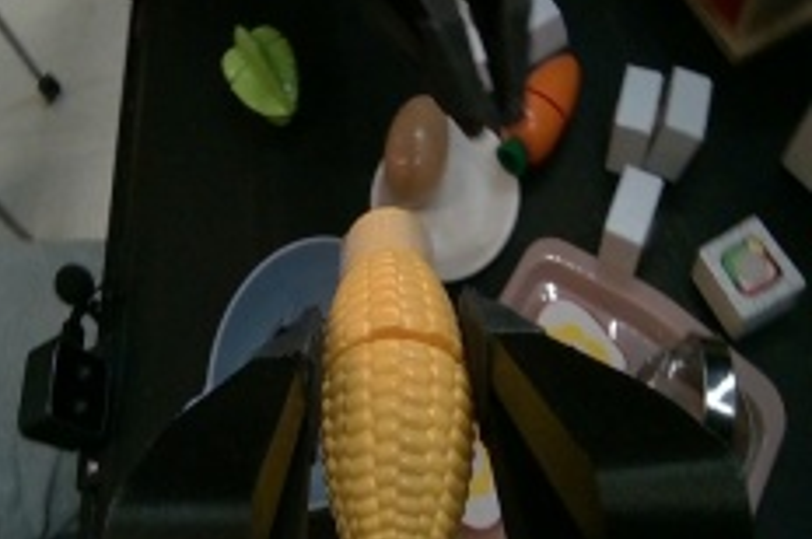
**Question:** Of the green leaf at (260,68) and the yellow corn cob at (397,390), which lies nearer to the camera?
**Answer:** The yellow corn cob.

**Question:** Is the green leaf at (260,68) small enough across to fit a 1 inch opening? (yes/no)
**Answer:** No.

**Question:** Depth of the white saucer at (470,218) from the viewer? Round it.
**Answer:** About 0.36 metres.

